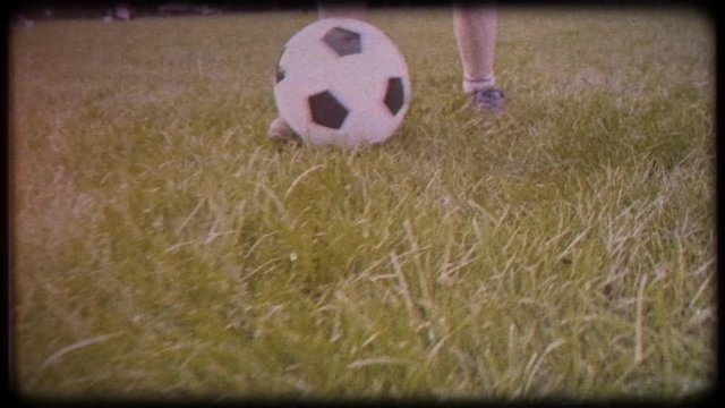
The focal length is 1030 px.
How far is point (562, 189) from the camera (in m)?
1.530
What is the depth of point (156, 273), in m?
1.322
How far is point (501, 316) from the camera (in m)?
1.268
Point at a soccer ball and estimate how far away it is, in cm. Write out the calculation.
Location: (342, 84)
Endpoints: (279, 60), (408, 107)
Apparent span = sqrt((408 - 279)**2 + (107 - 60)**2) = 137 px
Physical span ~ 22.0 cm
Distance from the camera = focal length * physical span / apparent span = 1030 * 22.0 / 137 = 165.4 cm
